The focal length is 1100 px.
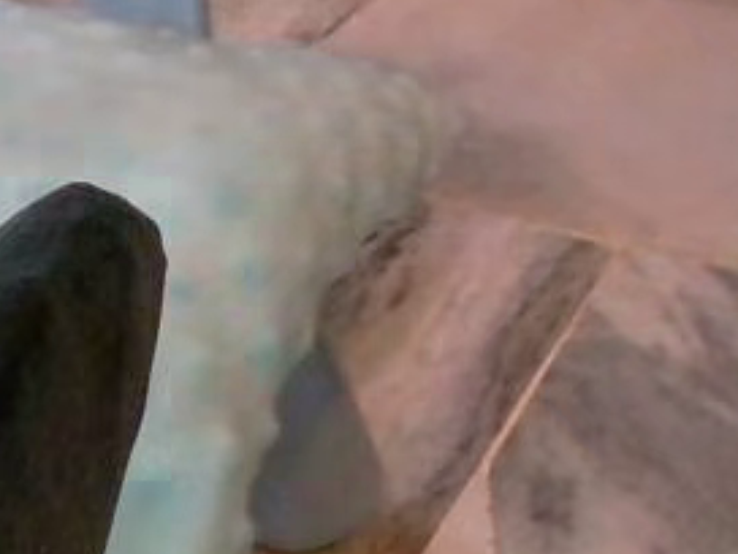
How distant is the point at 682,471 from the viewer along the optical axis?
686 millimetres

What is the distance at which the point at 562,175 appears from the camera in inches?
32.90

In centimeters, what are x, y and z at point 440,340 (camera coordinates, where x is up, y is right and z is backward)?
(-4.3, 5.0, -75.2)

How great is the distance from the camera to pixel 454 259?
0.791m

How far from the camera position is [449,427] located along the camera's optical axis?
71.2 centimetres

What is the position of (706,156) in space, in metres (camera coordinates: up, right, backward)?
(0.093, 0.265, -0.843)

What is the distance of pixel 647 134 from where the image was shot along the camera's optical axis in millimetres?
859

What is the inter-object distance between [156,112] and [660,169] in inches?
24.36

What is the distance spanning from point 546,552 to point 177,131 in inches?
17.72

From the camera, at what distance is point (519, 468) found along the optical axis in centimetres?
69.1

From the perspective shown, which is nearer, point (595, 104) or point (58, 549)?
point (58, 549)

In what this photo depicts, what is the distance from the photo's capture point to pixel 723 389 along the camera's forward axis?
2.373 feet

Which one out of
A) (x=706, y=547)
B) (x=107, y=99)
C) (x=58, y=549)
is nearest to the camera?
(x=58, y=549)

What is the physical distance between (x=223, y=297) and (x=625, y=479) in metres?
0.493

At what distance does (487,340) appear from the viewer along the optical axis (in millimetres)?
751

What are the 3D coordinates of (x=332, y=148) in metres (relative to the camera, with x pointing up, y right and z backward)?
(0.033, -0.009, -0.287)

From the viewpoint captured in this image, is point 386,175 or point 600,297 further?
point 600,297

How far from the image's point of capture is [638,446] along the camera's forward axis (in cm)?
69.9

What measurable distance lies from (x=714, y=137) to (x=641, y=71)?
9.0 cm

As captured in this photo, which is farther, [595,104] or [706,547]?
[595,104]

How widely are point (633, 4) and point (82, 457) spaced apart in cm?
94.4

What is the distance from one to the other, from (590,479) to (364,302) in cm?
19.6

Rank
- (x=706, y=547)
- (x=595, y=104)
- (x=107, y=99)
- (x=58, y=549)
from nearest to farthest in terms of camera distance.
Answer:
(x=58, y=549) < (x=107, y=99) < (x=706, y=547) < (x=595, y=104)
